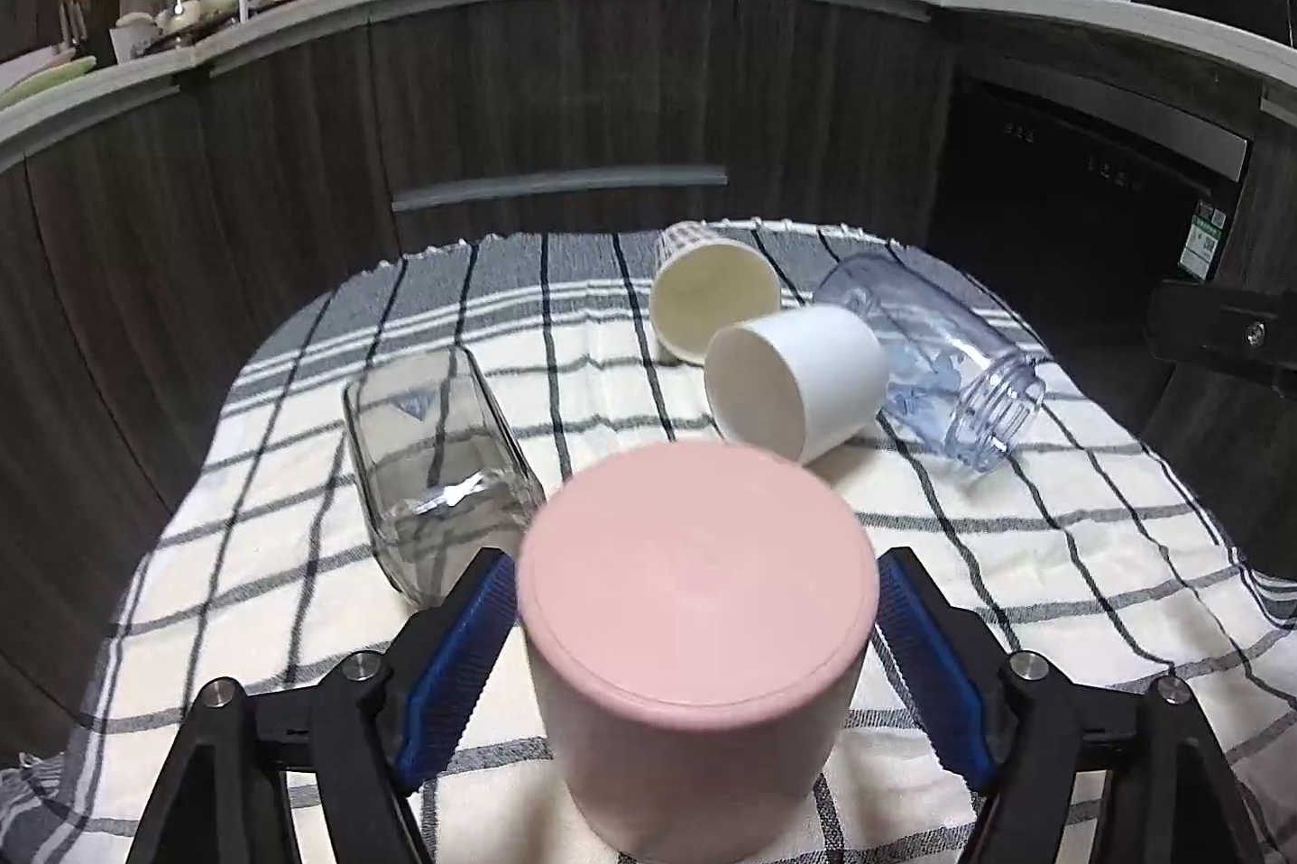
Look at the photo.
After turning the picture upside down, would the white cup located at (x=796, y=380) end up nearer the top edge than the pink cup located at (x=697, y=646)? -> no
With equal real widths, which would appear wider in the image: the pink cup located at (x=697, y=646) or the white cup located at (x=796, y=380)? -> the pink cup
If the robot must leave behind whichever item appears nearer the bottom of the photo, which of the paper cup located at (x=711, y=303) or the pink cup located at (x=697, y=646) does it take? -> the paper cup
